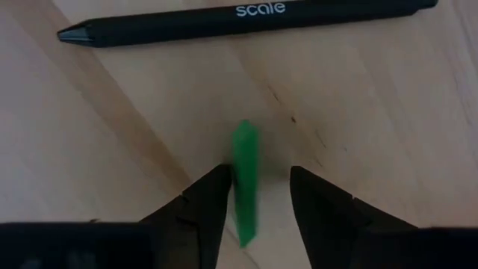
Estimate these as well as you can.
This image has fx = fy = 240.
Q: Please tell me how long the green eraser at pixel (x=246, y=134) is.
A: 0.058m
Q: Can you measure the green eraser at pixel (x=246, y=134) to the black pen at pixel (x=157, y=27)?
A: 0.051m
